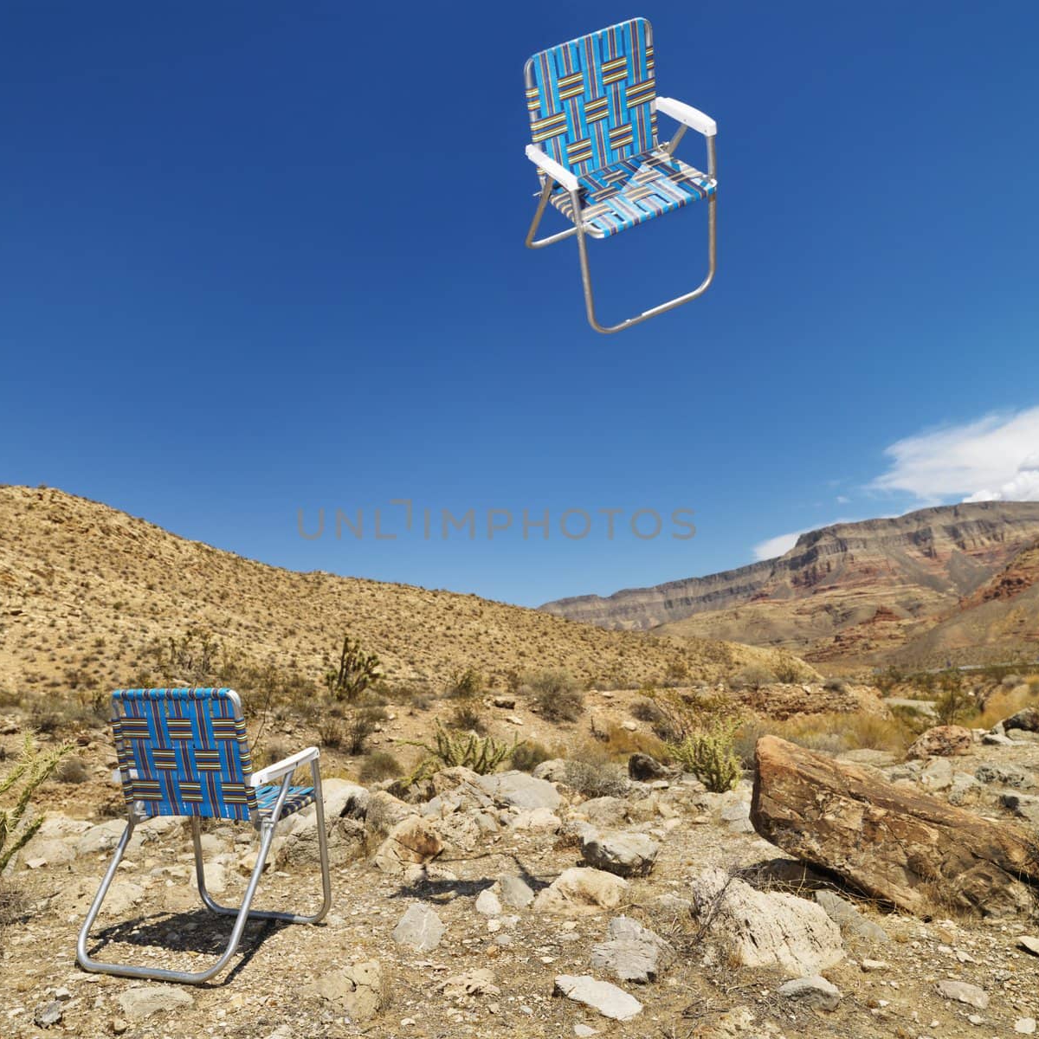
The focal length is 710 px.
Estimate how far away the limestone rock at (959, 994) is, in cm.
289.1
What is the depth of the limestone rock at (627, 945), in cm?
321.3
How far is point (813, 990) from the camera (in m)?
2.869
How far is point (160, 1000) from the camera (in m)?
2.982
